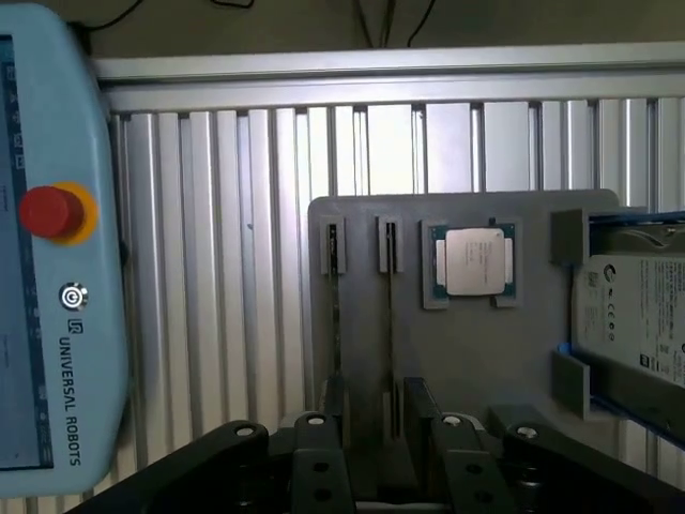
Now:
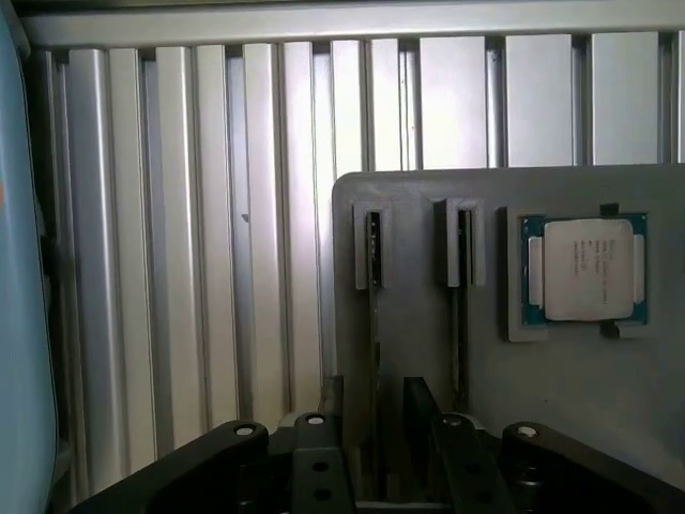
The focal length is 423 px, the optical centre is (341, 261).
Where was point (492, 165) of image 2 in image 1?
[417, 191]
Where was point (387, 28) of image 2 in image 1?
[345, 98]
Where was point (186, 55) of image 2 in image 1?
[210, 117]
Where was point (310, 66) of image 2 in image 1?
[294, 125]
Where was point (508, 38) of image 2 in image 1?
[428, 105]
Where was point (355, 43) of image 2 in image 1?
[324, 109]
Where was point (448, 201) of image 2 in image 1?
[380, 217]
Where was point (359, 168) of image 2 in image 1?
[326, 194]
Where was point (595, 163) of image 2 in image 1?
[487, 190]
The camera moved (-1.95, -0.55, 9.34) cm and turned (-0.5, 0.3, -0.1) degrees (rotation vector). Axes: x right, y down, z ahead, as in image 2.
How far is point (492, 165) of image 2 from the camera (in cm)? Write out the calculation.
Match in image 1: (417, 191)
Lens distortion: small
Corrected for the turn = (417, 191) rotated by (0.5, -0.3, 0.1) degrees = (415, 187)
Parallax in x = 415 - 492 = -77 px
Pixels from centre = 415 - 341 = 74 px
Depth = (focal length × move right - pixels from centre × move ahead) / parallax = (423 × (-1.95) - 74 × 9.34) / (-77) = (-824.85 - 691.16) / (-77) = -1516.01 / (-77) = 19.7 cm
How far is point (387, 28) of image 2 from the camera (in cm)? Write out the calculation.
Match in image 1: (345, 98)
Lens distortion: small
Corrected for the turn = (345, 98) rotated by (0.5, -0.3, 0.1) degrees = (343, 94)
Parallax in y = 94 - 28 = 66 px
Pixels from centre = 94 - 261 = -167 px
Depth = (focal length × move down - pixels from centre × move ahead) / parallax = (423 × (-0.55) - (-167) × 9.34) / 66 = (-232.65 - (-1559.78)) / 66 = 1327.13 / 66 = 20.1 cm
